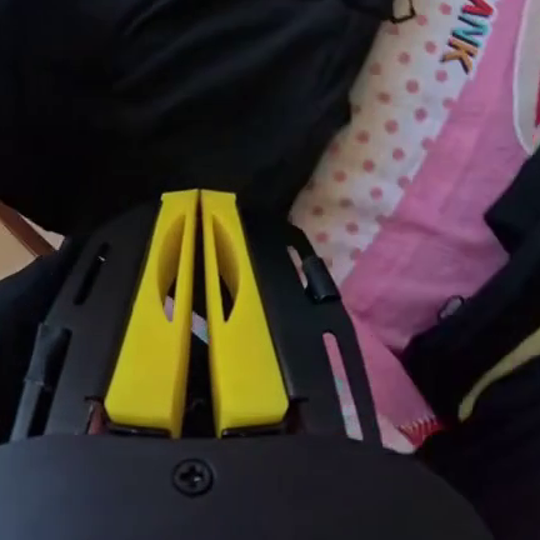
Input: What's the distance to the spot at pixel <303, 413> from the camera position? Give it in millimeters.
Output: 67 mm
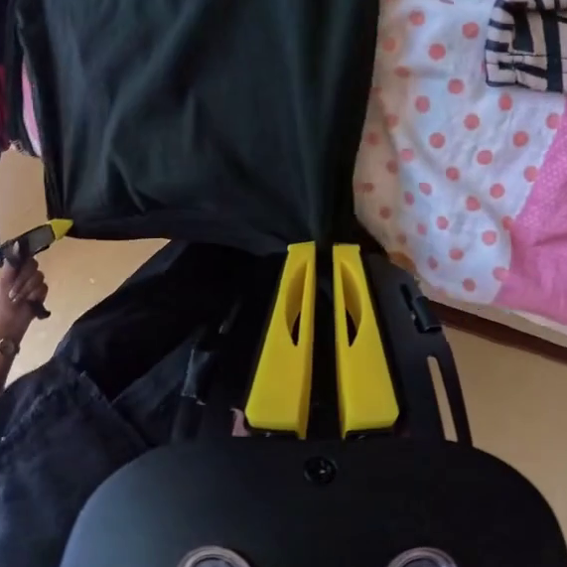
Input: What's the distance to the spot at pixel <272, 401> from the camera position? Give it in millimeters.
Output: 66 mm
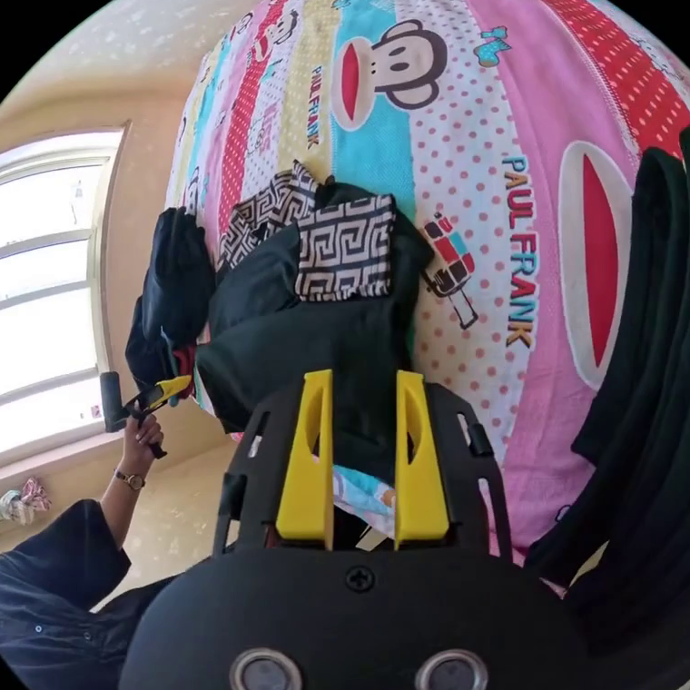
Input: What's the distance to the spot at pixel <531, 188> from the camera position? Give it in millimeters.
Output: 168 mm
